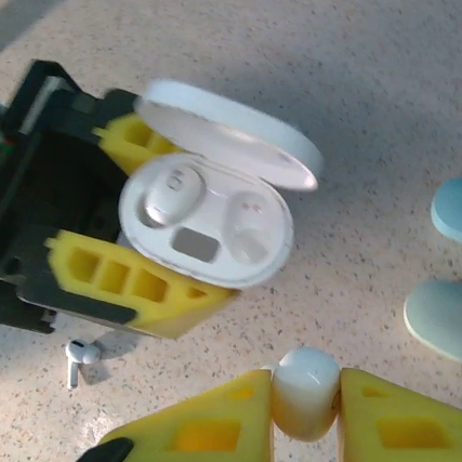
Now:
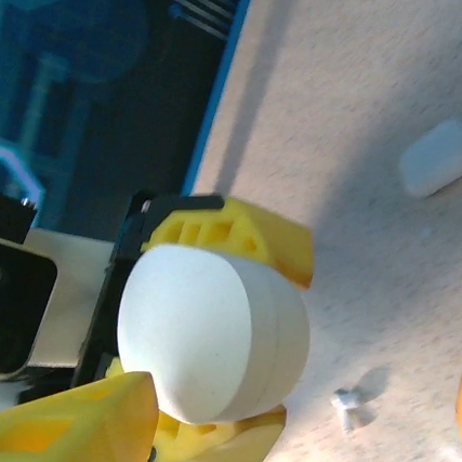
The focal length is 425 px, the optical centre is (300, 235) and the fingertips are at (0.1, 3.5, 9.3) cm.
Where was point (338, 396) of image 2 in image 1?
[73, 346]
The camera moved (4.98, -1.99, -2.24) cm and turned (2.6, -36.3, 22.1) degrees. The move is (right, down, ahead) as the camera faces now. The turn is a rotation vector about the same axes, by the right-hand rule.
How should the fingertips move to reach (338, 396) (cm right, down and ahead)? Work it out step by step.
In image 1: (73, 346)
Lens distortion: small
Without the rotation = (73, 346) rotated by (-2.6, 36.3, -22.1) degrees = (411, 379)
Shift in x = 411 − 338 = 73 px
Pixels from centre = 411 − 300 = 111 px
Depth = (focal length × move right − pixels from centre × move ahead) ÷ shift = (425 × 4.98 − 111 × (-2.24)) ÷ 73 = (2116.5 − (-248.64)) ÷ 73 = 2365.14 ÷ 73 = 32.4 cm
Right of the camera = (x − centre x) × depth ÷ focal length = (338 − 300) × 32.4 ÷ 425 = 2.9 cm
Down from the camera = (y − centre y) × depth ÷ focal length = (396 − 235) × 32.4 ÷ 425 = 12.3 cm
From the fingertips = (right, down, depth) − fingertips = (2.9, 12.3, 32.4) − (0.1, 3.5, 9.3) = (2.8, 8.8, 23.1) cm
Would closing now pinch that exact spot? no
